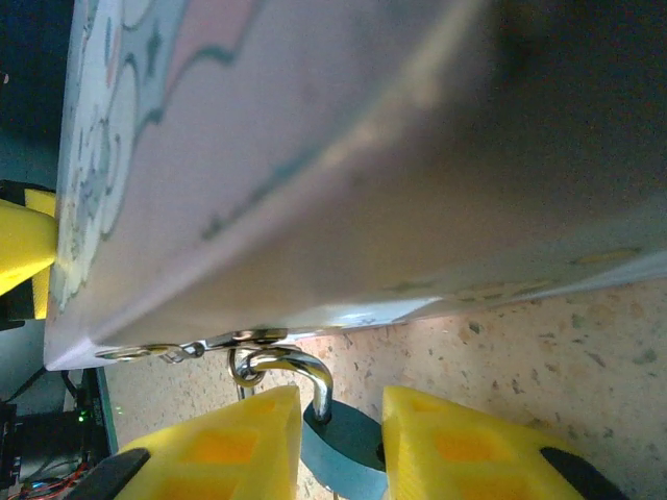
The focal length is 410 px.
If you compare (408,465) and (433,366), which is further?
(433,366)

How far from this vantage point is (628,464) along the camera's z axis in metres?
0.07

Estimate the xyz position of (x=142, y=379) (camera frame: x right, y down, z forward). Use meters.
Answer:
(-0.151, 0.098, 0.317)

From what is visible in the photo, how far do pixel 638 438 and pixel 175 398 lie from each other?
24.3 cm

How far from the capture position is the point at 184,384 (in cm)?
23.8

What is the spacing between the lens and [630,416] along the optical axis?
0.07 metres

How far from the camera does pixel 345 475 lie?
9.6cm

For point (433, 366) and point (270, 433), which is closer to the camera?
point (270, 433)

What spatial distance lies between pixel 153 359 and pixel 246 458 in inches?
10.35

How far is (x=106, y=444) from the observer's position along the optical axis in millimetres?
410

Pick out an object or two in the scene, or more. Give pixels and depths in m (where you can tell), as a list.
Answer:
- dark padlock (349, 451): 0.096 m
- pale lilac tin (365, 136)

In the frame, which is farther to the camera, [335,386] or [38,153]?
[38,153]

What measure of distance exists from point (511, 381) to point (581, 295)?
23 millimetres

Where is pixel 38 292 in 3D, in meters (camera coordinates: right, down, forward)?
(-0.128, 0.016, 0.173)

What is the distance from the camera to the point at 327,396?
0.321 ft

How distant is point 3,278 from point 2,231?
1.4 centimetres

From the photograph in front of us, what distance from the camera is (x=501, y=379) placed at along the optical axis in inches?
3.36

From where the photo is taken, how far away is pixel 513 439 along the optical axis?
66 millimetres
